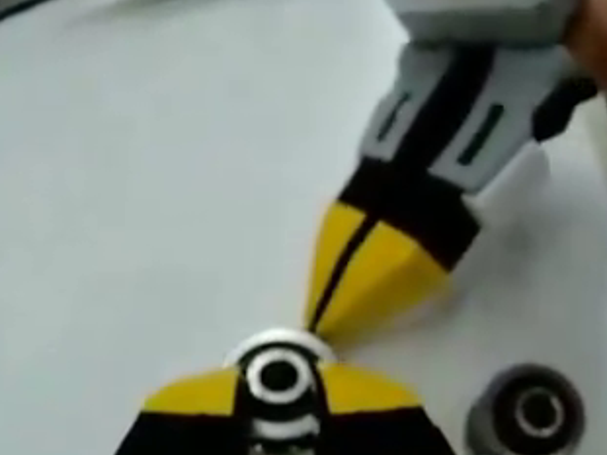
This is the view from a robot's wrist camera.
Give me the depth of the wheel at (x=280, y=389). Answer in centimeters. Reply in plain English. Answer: The distance from the camera to the wheel at (x=280, y=389) is 12.5 cm.
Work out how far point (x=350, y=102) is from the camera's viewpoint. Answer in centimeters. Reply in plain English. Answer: The z-distance from the camera to point (x=350, y=102) is 30.9 cm.
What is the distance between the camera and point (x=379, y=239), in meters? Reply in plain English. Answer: Point (x=379, y=239) lies at roughly 0.134 m from the camera.
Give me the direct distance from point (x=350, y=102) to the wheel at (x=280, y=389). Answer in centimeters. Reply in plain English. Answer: The straight-line distance between point (x=350, y=102) and the wheel at (x=280, y=389) is 23.9 cm.
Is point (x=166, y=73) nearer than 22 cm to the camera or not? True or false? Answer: false
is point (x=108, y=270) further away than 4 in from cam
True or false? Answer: true
